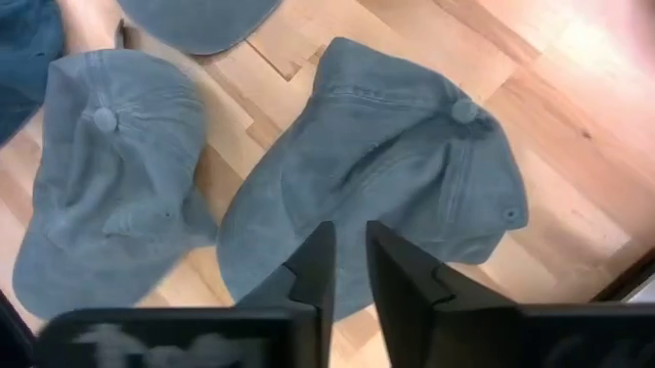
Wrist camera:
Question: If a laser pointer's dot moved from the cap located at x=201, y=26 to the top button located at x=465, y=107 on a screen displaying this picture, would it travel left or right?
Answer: right

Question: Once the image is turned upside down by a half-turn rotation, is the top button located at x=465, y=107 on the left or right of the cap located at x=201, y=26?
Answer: left

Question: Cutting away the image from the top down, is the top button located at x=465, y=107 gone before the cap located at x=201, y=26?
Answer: no

